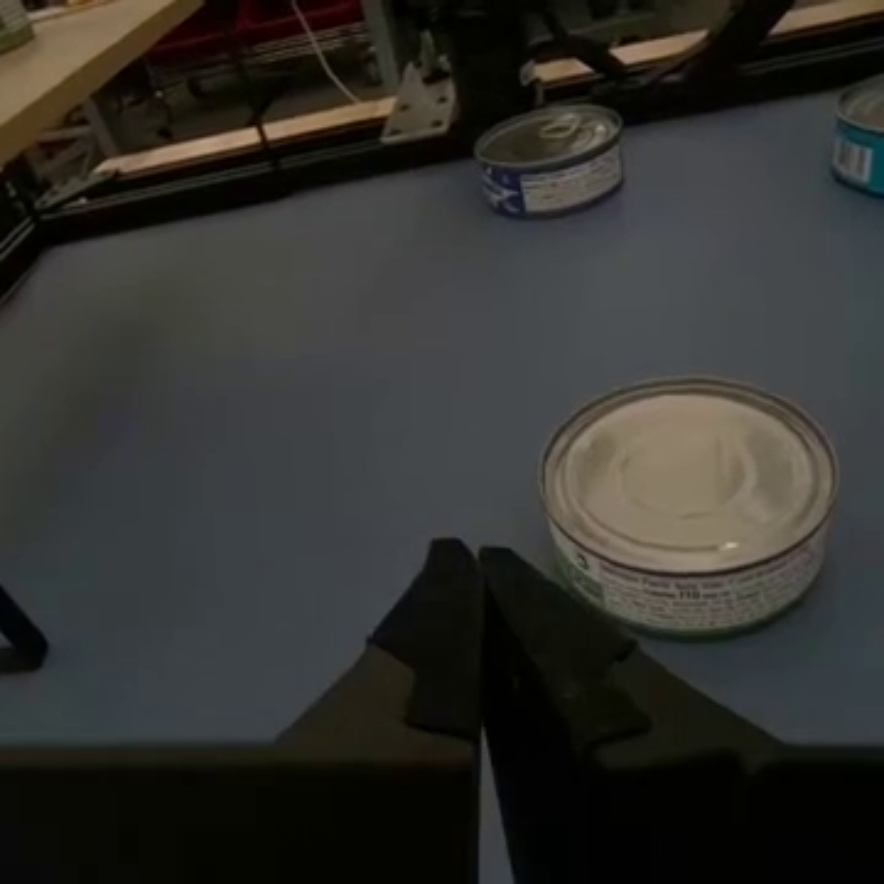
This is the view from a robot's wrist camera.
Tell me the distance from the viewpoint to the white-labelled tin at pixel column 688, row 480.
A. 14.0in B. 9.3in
B.
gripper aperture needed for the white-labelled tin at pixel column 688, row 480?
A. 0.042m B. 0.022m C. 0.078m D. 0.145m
C.
